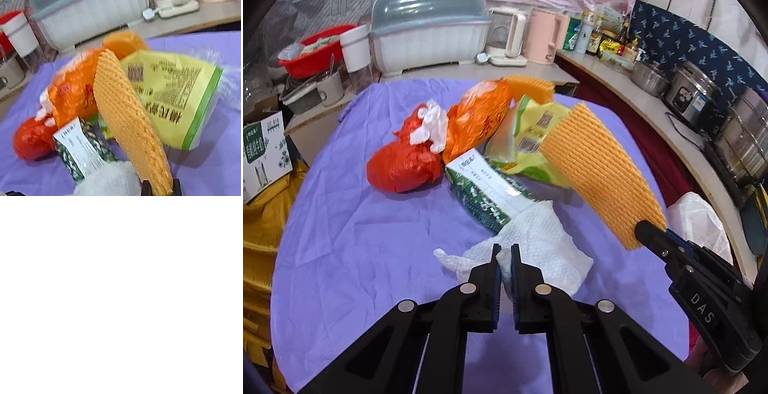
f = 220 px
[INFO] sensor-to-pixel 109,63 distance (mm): 172
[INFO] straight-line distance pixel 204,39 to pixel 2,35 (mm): 604
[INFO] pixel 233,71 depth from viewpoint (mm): 273
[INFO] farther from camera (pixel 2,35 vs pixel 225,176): pixel 2,35
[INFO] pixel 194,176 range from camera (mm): 219
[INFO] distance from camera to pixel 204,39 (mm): 443
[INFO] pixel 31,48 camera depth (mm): 668
